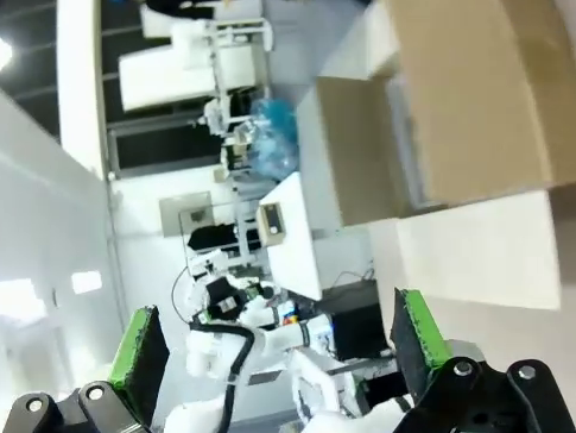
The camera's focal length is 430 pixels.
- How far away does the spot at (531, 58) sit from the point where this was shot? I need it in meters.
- 0.375 m.
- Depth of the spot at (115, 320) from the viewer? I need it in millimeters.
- 4110 mm.
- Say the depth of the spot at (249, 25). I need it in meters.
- 4.150 m.
